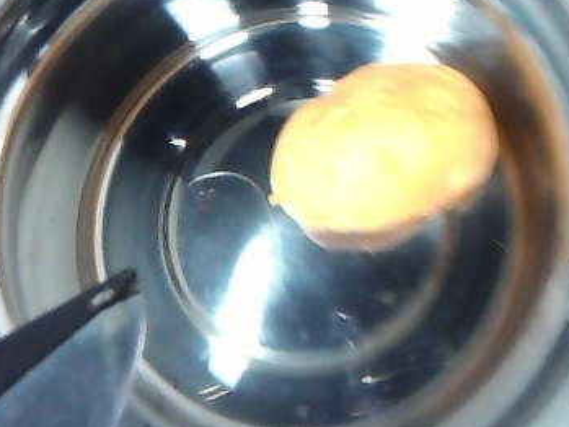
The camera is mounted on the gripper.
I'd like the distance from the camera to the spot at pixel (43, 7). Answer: Around 25.9 cm.
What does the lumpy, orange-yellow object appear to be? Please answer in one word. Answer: Potato
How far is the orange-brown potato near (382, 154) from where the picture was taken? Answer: Around 26.5 cm.
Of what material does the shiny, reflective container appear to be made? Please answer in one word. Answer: Metal
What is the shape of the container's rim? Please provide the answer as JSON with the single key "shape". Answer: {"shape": "circular"}
